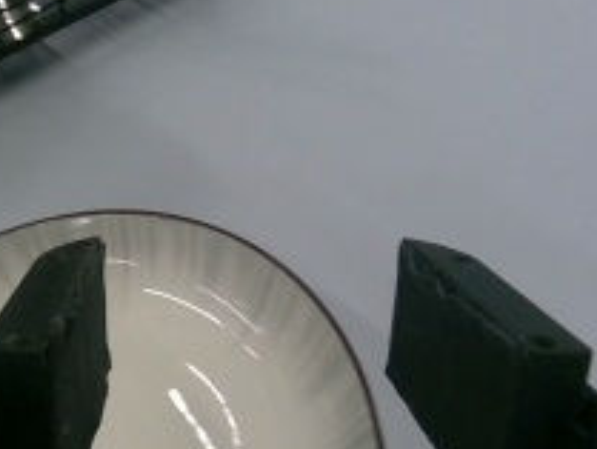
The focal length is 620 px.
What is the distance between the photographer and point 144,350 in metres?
0.21

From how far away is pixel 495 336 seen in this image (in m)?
0.07

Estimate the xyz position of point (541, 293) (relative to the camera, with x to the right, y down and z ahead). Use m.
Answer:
(0.084, 0.025, 0.233)

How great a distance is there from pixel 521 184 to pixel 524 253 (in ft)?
0.12

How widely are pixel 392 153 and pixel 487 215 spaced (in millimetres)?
51

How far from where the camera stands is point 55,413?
0.228 ft

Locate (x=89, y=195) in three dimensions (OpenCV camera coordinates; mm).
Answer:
(-98, -14, 281)

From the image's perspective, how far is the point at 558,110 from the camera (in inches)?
11.81

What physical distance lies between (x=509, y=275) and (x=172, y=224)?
12.3 cm

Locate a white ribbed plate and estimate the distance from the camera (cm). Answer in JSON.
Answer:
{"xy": [192, 393], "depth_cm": 19.7}

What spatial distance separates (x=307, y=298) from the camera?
0.19m

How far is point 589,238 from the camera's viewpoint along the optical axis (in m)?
0.25

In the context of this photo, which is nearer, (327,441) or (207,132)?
(327,441)

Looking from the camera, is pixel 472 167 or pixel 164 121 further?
pixel 164 121

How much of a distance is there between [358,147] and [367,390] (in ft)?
0.49

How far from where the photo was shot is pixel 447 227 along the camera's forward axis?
0.844ft

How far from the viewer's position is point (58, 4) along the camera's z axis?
339 millimetres

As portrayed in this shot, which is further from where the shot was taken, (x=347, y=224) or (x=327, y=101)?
(x=327, y=101)
